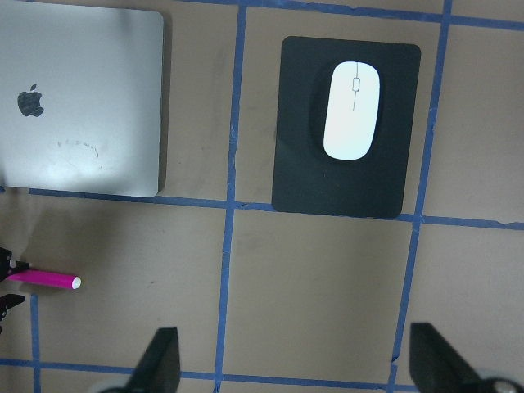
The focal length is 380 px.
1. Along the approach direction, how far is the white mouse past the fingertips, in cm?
28.9
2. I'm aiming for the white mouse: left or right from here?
right
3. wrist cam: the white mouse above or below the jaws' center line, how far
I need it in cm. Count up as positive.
+16.4
